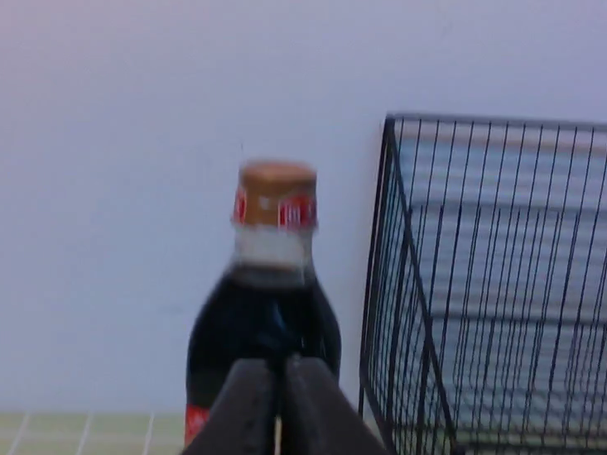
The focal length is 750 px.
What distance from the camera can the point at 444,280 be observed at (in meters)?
0.60

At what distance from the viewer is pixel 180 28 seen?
0.52 meters

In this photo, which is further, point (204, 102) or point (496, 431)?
point (496, 431)

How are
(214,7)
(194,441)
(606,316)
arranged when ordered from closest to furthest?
(194,441) < (214,7) < (606,316)

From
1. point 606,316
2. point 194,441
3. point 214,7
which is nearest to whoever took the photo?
point 194,441

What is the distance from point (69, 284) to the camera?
1.840 feet

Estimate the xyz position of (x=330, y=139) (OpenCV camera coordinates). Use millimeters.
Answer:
(20, -66, 559)

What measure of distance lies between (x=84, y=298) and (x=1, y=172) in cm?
11.2

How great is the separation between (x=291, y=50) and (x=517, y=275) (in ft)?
0.83

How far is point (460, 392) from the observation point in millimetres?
623

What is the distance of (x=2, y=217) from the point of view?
0.54 m

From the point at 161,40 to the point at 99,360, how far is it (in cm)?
25.0

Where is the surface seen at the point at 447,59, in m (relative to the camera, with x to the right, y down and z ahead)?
(0.105, -0.123, 0.554)

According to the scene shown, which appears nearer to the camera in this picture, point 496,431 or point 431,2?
point 431,2

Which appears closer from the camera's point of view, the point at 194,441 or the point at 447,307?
the point at 194,441

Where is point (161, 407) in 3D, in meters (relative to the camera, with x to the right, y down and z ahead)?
(-0.114, 0.145, 0.599)

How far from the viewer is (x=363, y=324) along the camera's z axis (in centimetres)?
58.9

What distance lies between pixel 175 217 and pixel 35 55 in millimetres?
152

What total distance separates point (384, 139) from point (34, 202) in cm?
26.2

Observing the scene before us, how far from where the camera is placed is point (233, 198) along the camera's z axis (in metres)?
0.56

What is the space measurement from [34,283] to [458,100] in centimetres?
34.6

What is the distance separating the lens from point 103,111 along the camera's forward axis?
0.53 meters

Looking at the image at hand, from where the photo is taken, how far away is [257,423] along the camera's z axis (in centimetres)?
9.2
